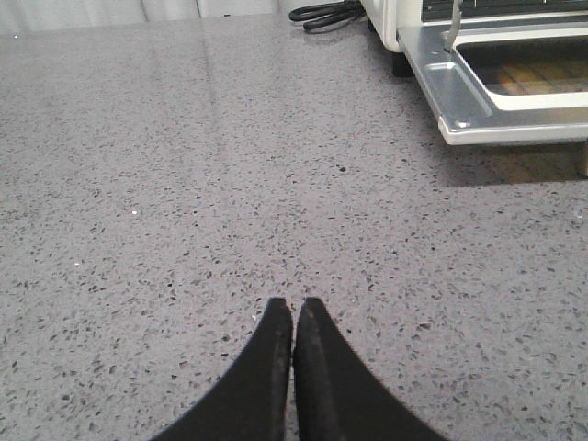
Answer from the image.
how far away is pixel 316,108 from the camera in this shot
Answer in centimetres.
34.0 centimetres

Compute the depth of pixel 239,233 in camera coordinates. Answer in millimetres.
224 millimetres

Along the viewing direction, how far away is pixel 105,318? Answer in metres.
0.186 metres

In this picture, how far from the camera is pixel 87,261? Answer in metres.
0.216 metres

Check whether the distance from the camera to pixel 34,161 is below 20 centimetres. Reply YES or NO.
NO

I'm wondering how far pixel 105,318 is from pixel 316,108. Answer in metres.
0.215 metres

